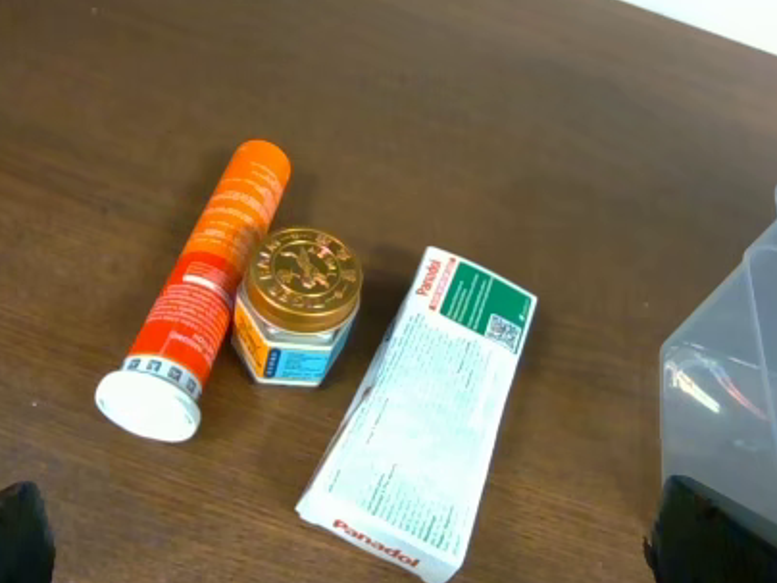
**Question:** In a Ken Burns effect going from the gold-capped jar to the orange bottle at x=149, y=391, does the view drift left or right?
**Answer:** Left.

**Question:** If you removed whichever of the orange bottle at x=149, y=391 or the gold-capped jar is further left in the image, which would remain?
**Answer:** The gold-capped jar.

